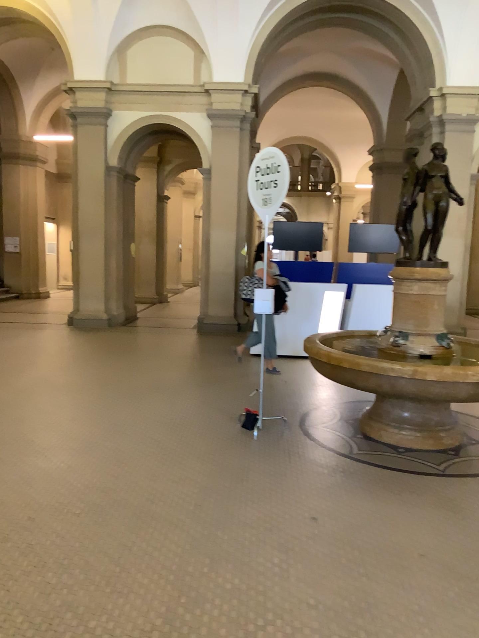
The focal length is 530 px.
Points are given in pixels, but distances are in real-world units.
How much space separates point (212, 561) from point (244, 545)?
22 cm

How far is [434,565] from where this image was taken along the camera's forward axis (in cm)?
273

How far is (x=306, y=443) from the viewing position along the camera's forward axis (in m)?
4.38

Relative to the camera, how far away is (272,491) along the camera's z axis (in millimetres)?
3525

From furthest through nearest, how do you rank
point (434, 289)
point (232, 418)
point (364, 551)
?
point (232, 418), point (434, 289), point (364, 551)

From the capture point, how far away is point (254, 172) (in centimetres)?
472

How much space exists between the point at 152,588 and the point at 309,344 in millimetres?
2581

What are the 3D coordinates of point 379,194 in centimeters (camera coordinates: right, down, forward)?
(132, -110, 497)

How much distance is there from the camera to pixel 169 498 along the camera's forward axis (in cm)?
336

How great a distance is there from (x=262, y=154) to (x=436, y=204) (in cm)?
157

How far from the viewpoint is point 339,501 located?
3406 millimetres

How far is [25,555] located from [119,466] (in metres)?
1.16

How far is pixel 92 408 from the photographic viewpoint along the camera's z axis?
16.4 ft

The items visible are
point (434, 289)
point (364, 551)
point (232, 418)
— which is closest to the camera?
point (364, 551)

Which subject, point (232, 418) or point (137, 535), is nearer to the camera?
point (137, 535)

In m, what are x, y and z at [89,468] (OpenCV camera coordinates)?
(-1.05, 1.11, 3.75)

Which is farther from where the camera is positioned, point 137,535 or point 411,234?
point 411,234

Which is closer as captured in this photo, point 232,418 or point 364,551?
point 364,551

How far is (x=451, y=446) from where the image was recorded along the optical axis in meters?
4.28

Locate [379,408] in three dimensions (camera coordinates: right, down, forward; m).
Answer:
(1.24, 0.85, 4.68)

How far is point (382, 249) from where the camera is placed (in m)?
4.82

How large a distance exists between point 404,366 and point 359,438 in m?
0.82

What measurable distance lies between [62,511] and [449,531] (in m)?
2.28
